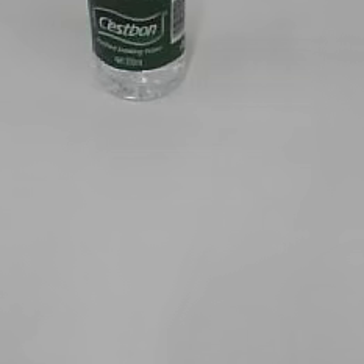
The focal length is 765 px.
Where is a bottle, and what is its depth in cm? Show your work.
Position in the image: (136, 14)
Opposite edges: (89, 15), (185, 15)
Span in the image = 185 - 89 = 96 px
Real span ≈ 5.7 cm
Distance = focal length · real span / span in the image = 765 · 5.7 / 96 = 45.4 cm
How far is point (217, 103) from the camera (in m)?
0.500
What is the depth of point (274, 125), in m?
0.490
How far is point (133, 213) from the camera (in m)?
0.440
